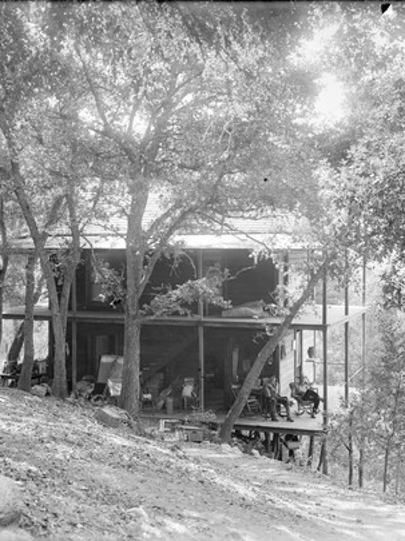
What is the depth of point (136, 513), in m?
7.95
